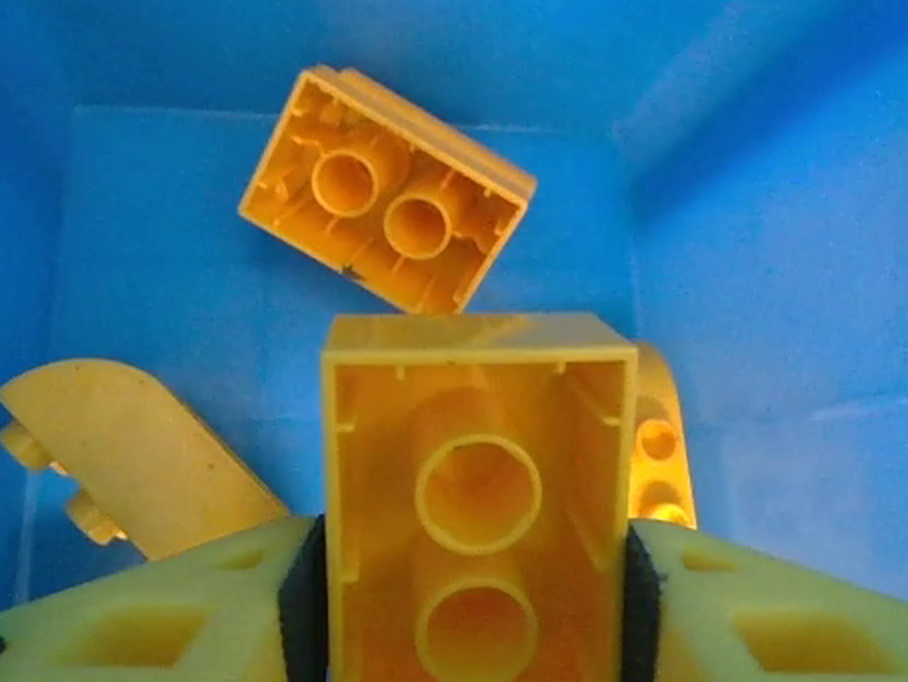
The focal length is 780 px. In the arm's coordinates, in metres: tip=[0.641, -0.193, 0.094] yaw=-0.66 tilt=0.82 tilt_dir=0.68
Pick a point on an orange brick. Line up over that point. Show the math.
Orange brick: at (475, 485)
Going straight down, the gripper lands at: (470, 558)
Offset right in the image ≈ -0.002 m
Offset up in the image ≈ 0.009 m
Image right, in the arm's axes = (cos(yaw), sin(yaw)) = (cos(-0.66), sin(-0.66)) = (0.790, -0.613)
Image up, in the arm's axes = (-sin(yaw), cos(yaw)) = (0.613, 0.790)
Move = offset right · image right + offset up · image up = -0.002 · (0.790, -0.613) + 0.009 · (0.613, 0.790) = (0.004, 0.008) m
Target = tip + move = (0.641, -0.193) + (0.004, 0.008) = (0.645, -0.185) m
Length of the move = √(0.004² + 0.008²) = 0.009 m
Lined up to begin with (within 0.02 m)? 0.009 < 0.02, so yes
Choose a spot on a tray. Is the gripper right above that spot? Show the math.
Tray: at (819, 193)
Going straight down, the gripper lands at: (470, 558)
Offset right in the image ≈ 0.056 m
Offset up in the image ≈ 0.054 m
Image right, in the arm's axes = (cos(yaw), sin(yaw)) = (cos(-0.66), sin(-0.66)) = (0.790, -0.613)
Image up, in the arm's axes = (-sin(yaw), cos(yaw)) = (0.613, 0.790)
Move = offset right · image right + offset up · image up = 0.056 · (0.790, -0.613) + 0.054 · (0.613, 0.790) = (0.077, 0.008) m
Target = tip + move = (0.641, -0.193) + (0.077, 0.008) = (0.718, -0.185) m
Length of the move = √(0.077² + 0.008²) = 0.077 m
Lined up (within 0.02 m)? 0.077 ≥ 0.02, so no
